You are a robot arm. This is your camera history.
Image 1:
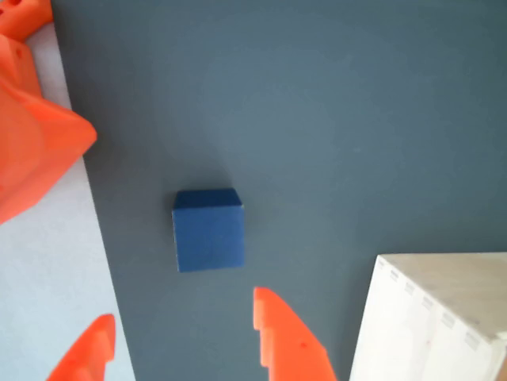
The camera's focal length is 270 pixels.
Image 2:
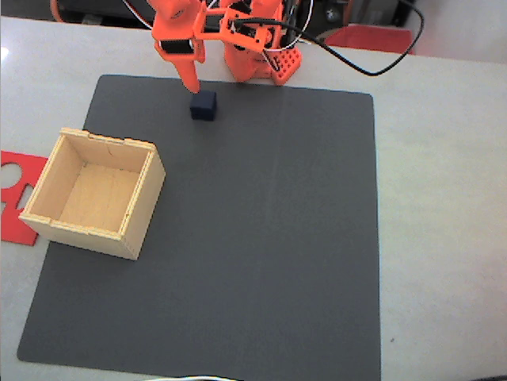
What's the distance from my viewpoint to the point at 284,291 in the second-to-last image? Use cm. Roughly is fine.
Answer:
23
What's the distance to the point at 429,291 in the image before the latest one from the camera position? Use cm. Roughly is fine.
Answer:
18
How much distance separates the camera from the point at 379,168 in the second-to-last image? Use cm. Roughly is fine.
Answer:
20
